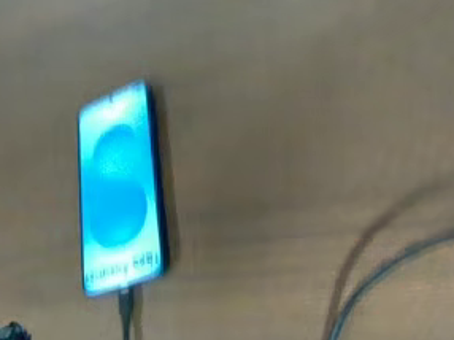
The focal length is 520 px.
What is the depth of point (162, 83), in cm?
41.7
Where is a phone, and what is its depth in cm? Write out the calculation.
Pixel: (123, 229)
Opposite edges: (120, 90), (125, 287)
Size in pixels = sqrt((125 - 120)^2 + (287 - 90)^2) = 197 px
Actual size ≈ 15.7 cm
Distance = focal length * actual size / size in pixels = 520 * 15.7 / 197 = 41.4 cm
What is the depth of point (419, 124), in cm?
31.1
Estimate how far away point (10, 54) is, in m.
0.53
